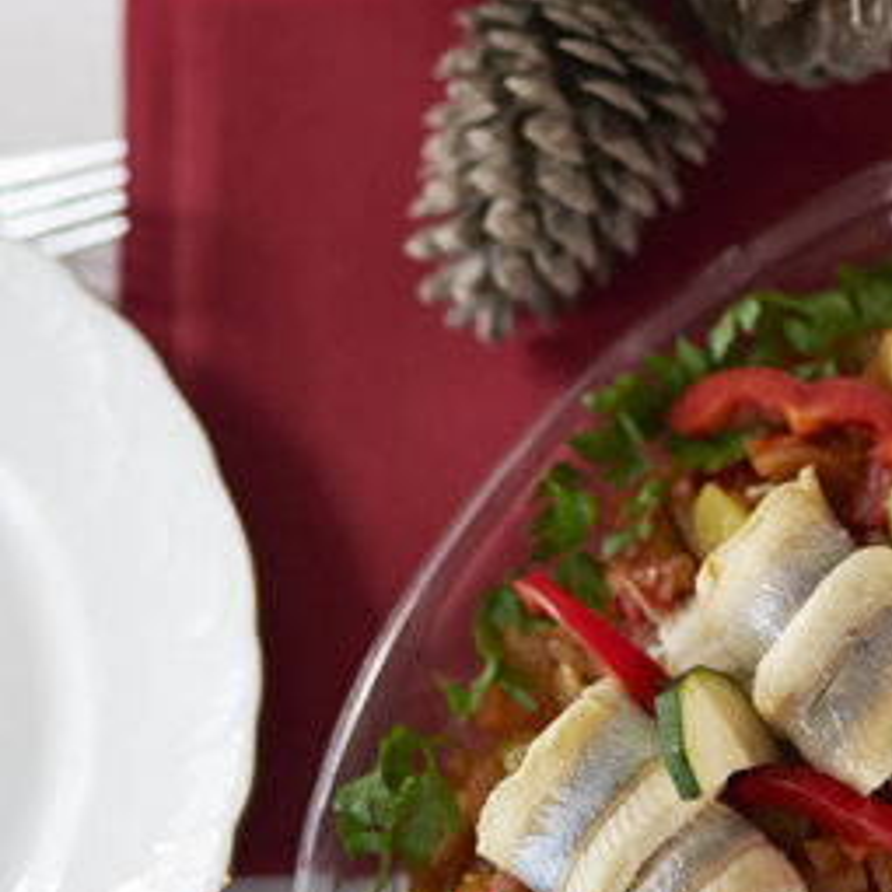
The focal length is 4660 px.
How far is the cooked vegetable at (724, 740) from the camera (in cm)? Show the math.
Endpoints: (672, 682), (733, 781)
True size ≈ 2.5 cm
Size in the image = √((733 − 672)² + (781 − 682)²) = 116 px
Depth = focal length × true size ÷ size in the image = 4660 × 2.5 ÷ 116 = 100.4 cm
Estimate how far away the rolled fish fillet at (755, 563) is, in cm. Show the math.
Endpoints: (820, 488), (673, 675)
True size ≈ 5.2 cm
Size in the image = √((820 − 673)² + (675 − 488)²) = 238 px
Depth = focal length × true size ÷ size in the image = 4660 × 5.2 ÷ 238 = 101.8 cm
